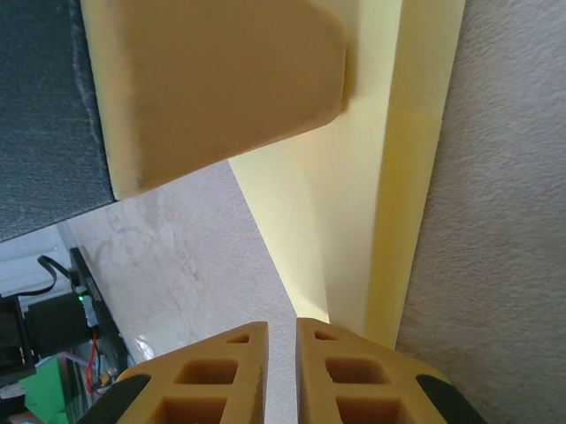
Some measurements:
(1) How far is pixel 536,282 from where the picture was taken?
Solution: Roughly 0.060 meters from the viewpoint.
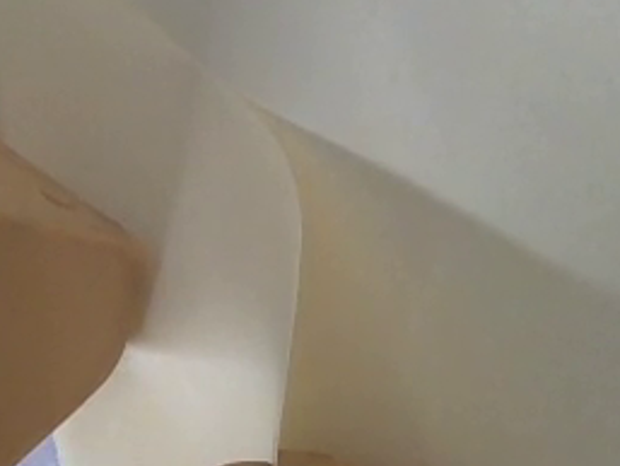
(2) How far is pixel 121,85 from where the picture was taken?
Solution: Roughly 0.101 meters from the viewpoint.
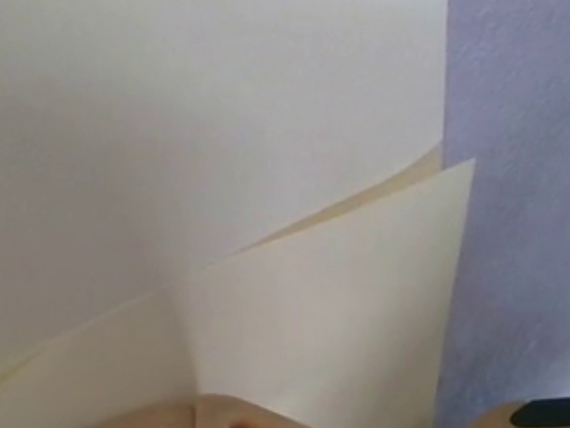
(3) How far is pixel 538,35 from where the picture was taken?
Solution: Roughly 0.126 meters from the viewpoint.
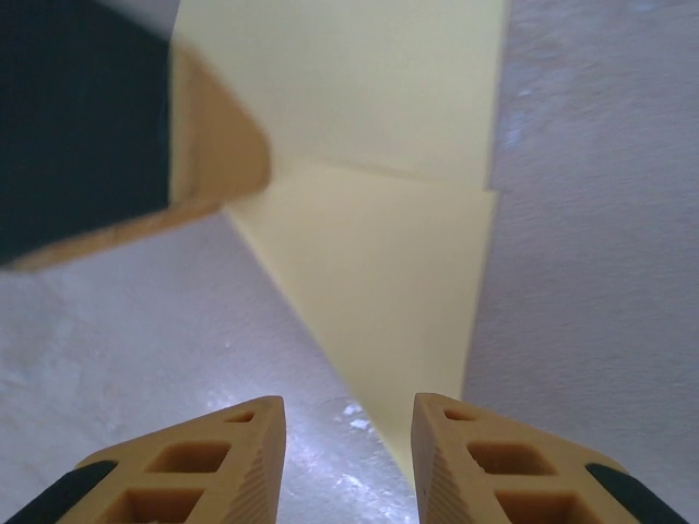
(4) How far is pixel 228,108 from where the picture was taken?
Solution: Roughly 0.102 meters from the viewpoint.
